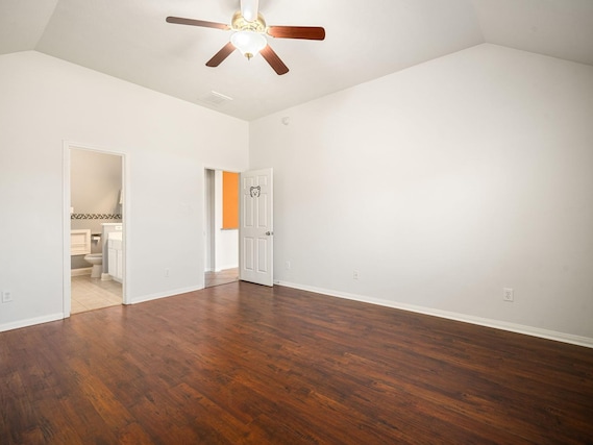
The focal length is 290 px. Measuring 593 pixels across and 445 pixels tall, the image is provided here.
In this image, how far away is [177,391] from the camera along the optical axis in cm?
202

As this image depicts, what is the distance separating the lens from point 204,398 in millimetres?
1936

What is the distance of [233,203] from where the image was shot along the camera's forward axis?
7.08 meters

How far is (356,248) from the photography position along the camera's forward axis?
430cm

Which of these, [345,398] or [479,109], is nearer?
[345,398]

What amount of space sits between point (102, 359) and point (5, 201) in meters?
2.13

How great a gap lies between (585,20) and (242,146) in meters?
4.75

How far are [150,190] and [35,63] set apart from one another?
6.13 ft

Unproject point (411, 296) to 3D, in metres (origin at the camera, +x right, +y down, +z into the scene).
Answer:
(1.50, 0.97, 3.80)

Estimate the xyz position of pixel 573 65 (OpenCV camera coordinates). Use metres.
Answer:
(2.68, -1.53, 2.82)

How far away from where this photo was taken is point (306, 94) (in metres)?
4.53

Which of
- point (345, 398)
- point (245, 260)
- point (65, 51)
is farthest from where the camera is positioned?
point (245, 260)

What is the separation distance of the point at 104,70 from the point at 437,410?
5009mm

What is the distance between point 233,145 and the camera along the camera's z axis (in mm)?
5493

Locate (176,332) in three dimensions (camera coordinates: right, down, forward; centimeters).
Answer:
(-127, 117, 304)

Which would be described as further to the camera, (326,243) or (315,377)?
(326,243)

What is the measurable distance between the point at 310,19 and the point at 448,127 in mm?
2023

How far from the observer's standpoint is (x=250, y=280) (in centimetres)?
545

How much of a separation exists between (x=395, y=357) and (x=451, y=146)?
2513 mm

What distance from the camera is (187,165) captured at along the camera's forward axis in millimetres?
4721

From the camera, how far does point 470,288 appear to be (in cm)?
336

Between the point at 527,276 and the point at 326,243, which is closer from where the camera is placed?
the point at 527,276

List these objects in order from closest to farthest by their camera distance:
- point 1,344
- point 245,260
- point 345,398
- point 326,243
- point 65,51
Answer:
point 345,398
point 1,344
point 65,51
point 326,243
point 245,260
